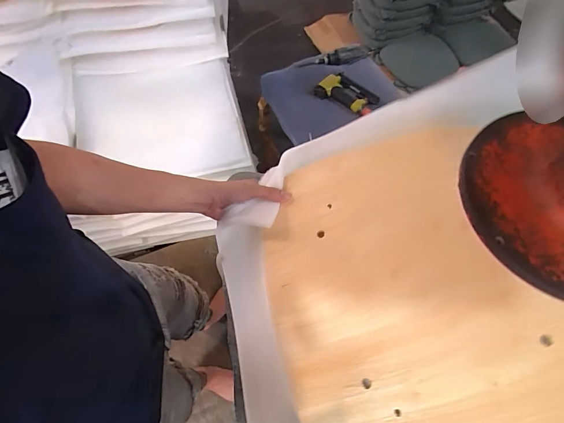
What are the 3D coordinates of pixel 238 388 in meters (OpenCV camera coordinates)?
(-0.067, 0.273, 0.521)

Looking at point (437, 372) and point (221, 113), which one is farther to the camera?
point (221, 113)

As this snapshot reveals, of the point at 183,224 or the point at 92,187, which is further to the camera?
the point at 183,224

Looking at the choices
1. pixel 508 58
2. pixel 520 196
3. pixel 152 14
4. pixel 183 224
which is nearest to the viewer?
pixel 520 196

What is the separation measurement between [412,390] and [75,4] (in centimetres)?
142.3

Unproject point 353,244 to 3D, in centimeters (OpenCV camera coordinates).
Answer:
(9.9, 4.6, 46.3)

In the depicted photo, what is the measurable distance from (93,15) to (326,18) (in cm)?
176.1

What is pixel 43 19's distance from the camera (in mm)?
1117

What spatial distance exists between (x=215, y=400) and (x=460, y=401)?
3.536 ft

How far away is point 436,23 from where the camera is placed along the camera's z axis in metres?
2.207

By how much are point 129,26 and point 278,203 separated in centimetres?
106.5

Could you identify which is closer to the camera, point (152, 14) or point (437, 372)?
point (437, 372)

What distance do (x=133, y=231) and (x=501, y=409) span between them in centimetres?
134.7

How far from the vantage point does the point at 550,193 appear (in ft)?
0.721

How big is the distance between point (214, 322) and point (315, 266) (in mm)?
932

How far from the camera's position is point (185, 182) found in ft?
1.624

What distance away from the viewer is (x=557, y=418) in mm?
334

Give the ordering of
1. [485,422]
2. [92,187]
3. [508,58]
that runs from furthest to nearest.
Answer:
[508,58] > [92,187] > [485,422]

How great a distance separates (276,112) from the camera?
1329 millimetres

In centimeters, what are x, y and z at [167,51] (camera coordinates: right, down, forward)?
(-41.8, -58.8, 123.9)

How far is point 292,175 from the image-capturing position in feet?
1.774

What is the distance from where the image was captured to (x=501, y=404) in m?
0.352

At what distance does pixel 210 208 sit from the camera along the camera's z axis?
0.522 m
